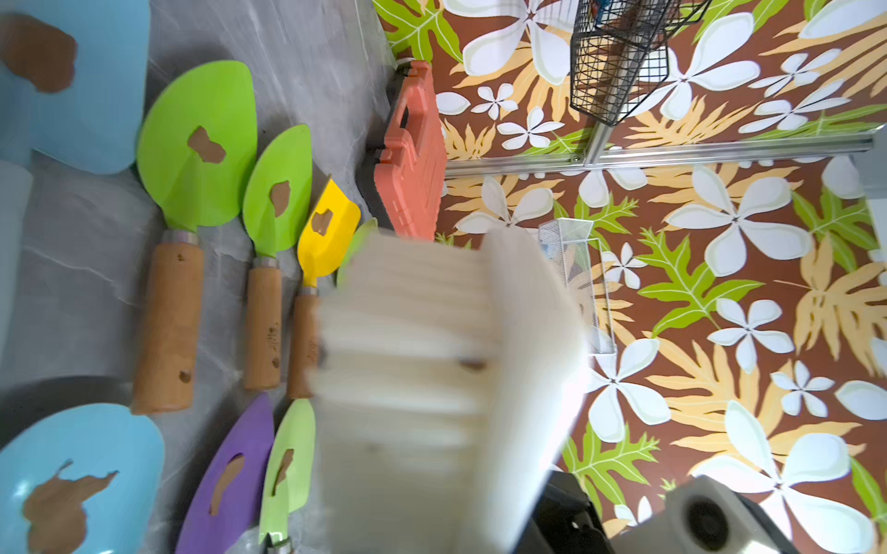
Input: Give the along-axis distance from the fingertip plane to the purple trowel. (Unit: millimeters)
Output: Still 56 millimetres.
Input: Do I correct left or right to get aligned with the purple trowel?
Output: Left, as far as I can tell.
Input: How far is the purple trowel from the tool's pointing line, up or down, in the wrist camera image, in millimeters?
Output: 141 millimetres down.
